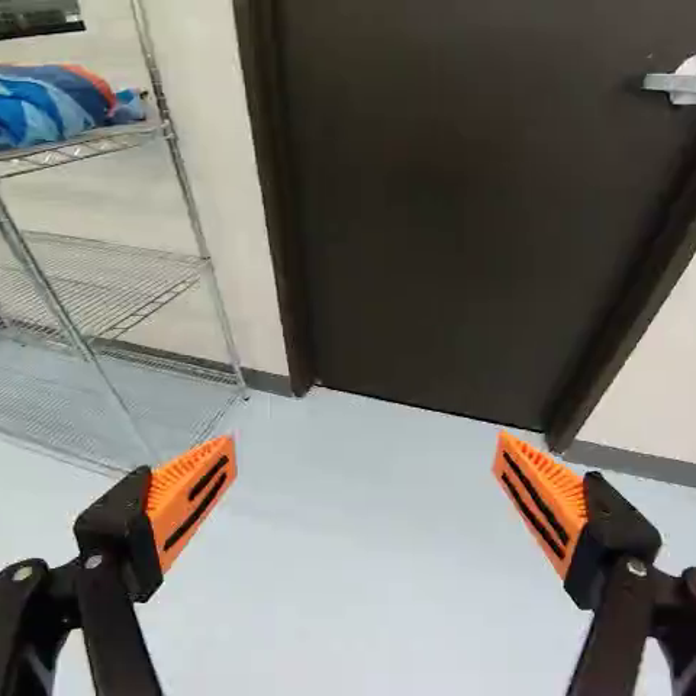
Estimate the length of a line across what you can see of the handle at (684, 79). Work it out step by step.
Real size ~ 7.1 cm
Opposite edges: (678, 65), (695, 105)
Size in the image = sqrt((695 - 678)**2 + (105 - 65)**2) = 43 px
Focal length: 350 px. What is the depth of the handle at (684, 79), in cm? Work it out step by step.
Distance from the camera = focal length * real size / size in the image = 350 * 7.1 / 43 = 57.8 cm
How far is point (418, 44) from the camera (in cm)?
61.5
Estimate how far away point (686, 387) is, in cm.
86.8
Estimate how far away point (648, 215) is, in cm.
68.7
